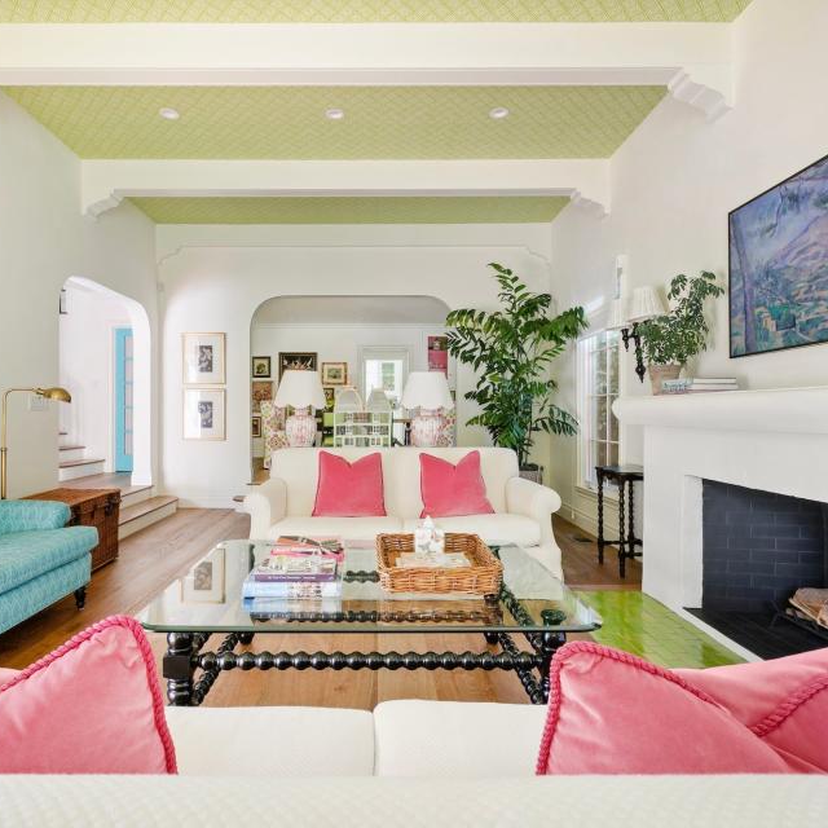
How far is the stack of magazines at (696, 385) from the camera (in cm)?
281.2
